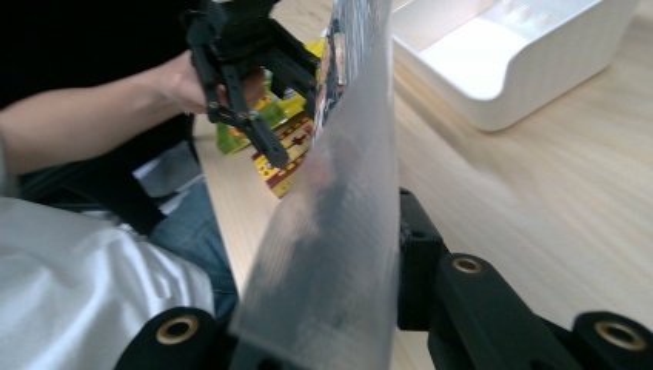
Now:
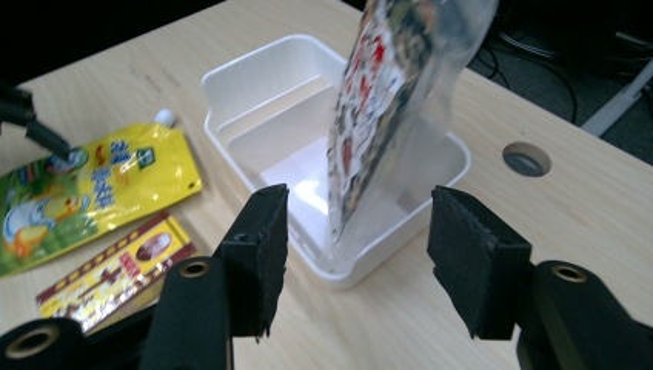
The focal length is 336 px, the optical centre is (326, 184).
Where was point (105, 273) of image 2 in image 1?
[295, 139]
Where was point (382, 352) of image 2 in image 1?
[549, 188]
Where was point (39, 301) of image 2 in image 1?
[253, 159]
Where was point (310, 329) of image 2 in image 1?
[469, 173]
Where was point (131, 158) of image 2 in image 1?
hidden
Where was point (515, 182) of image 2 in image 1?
out of view
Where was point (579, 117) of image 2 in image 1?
out of view
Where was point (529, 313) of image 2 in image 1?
on the gripper
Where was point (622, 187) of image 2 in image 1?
out of view
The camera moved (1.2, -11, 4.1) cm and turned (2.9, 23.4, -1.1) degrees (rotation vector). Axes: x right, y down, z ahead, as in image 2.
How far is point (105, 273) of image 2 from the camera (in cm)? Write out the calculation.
Same point in image 1: (295, 139)
Lens distortion: small
Corrected for the turn = (295, 139) rotated by (-2.9, -23.4, 1.1) degrees = (144, 150)
Disparity in y = 150 - 273 = -123 px
Pixels from centre = 150 - 184 = -34 px
Depth = (focal length * move down - pixels from centre * move ahead) / disparity = (336 * (-11) - (-34) * 4.1) / (-123) = (-3696 - (-139.4)) / (-123) = -3556.6 / (-123) = 28.9 cm
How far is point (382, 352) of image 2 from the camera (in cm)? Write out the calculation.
Same point in image 1: (549, 188)
Lens distortion: small
Corrected for the turn = (549, 188) rotated by (-2.9, -23.4, 1.1) degrees = (386, 206)
Disparity in y = 206 - 352 = -146 px
Pixels from centre = 206 - 184 = 22 px
Depth = (focal length * move down - pixels from centre * move ahead) / disparity = (336 * (-11) - 22 * 4.1) / (-146) = (-3696 - 90.2) / (-146) = -3786.2 / (-146) = 25.9 cm
